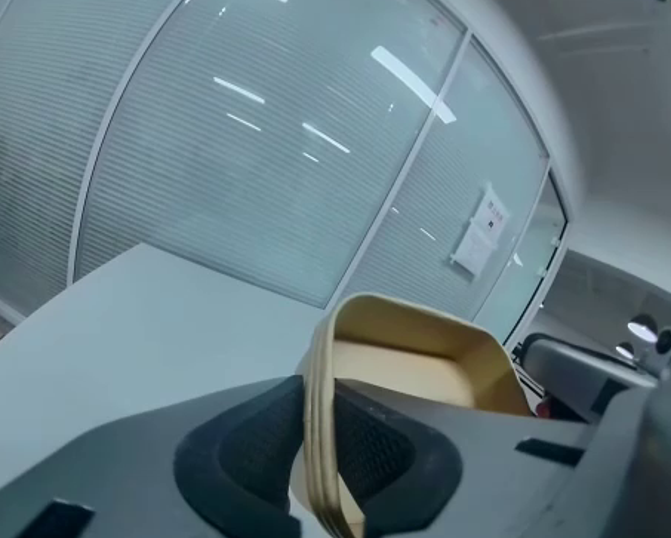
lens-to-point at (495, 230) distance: 48.5 inches
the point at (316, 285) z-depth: 37.4 inches
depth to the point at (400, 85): 30.1 inches
